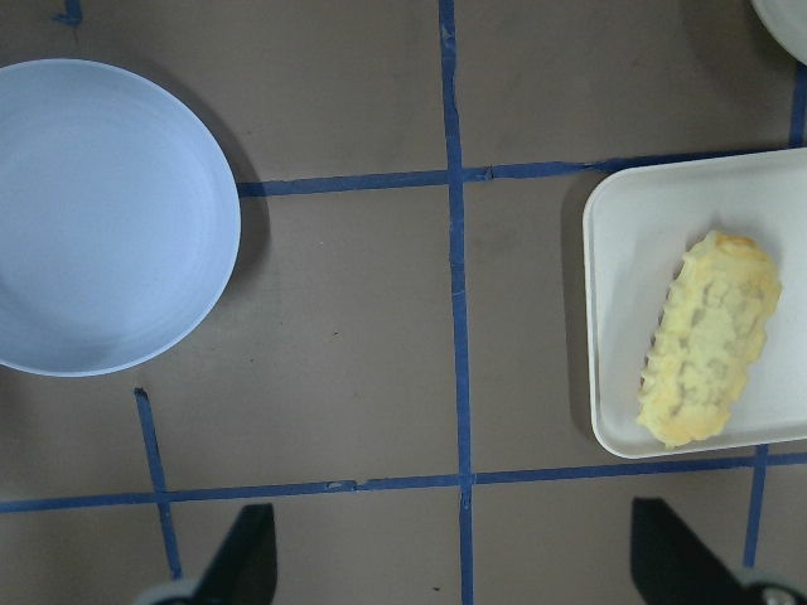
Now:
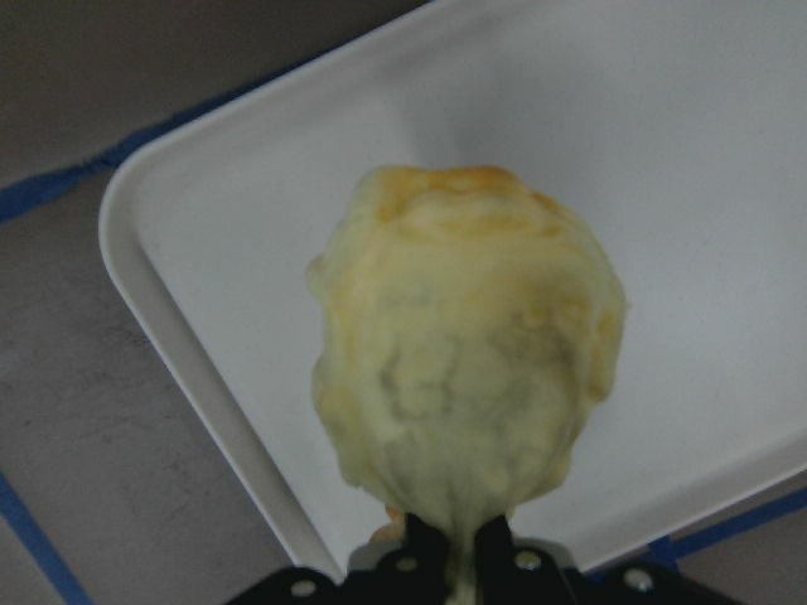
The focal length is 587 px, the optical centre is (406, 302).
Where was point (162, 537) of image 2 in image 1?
[523, 356]
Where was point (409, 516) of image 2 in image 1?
on the gripper
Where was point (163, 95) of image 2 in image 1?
[636, 146]
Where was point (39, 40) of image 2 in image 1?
[596, 105]
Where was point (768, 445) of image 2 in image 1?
out of view
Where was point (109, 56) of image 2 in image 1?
[622, 122]
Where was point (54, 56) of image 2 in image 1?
[599, 114]
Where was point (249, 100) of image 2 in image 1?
[678, 163]
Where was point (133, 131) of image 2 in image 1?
[614, 157]
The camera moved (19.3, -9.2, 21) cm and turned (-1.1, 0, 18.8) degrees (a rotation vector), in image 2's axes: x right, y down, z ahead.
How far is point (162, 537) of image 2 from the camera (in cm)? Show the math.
Same point in image 1: (523, 356)
Lens distortion: small
Corrected for the turn = (523, 356) rotated by (1.1, 0, -18.8) degrees = (532, 304)
Parallax in x = 532 - 162 = 370 px
Pixels from centre = 532 - 406 = 126 px
Depth = (focal length * move right - pixels from centre * move ahead) / parallax = (587 * 19.3 - 126 * 21) / 370 = (11329.1 - 2646) / 370 = 8683.1 / 370 = 23.5 cm
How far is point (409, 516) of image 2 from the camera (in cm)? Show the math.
Same point in image 1: it moves with the camera, so can't triangulate
Estimated depth ~ 13.4 cm
